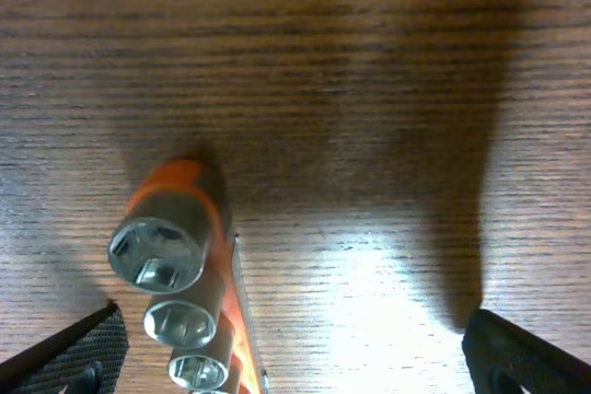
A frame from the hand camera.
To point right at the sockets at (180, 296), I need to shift 0.8 inches to the left and 1.1 inches up.
